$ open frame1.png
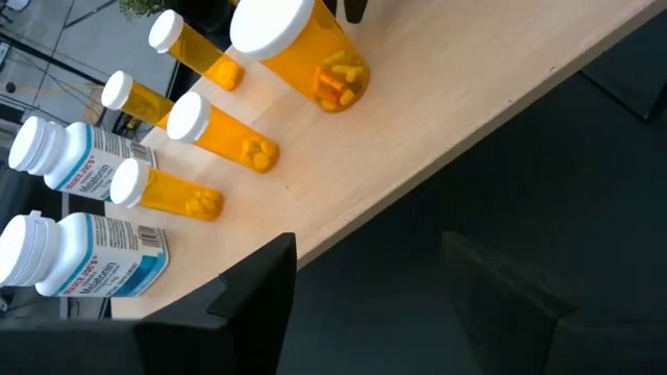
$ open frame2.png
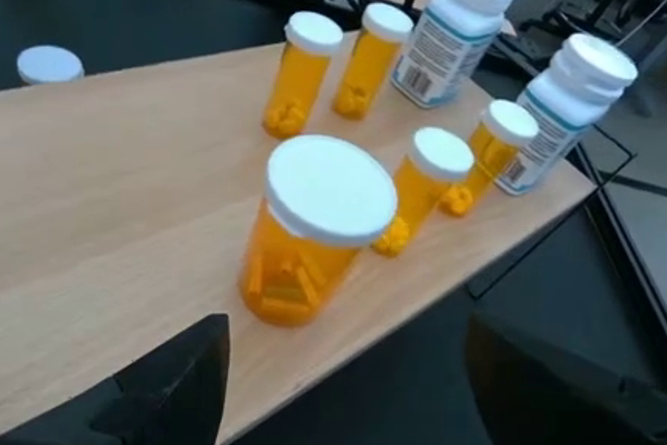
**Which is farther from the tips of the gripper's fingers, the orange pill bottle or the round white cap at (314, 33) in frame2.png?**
round white cap

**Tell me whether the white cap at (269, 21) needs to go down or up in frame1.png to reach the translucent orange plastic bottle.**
down

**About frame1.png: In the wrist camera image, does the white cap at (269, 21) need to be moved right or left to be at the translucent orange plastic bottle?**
left

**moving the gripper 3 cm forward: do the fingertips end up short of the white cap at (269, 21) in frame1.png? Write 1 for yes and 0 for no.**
1

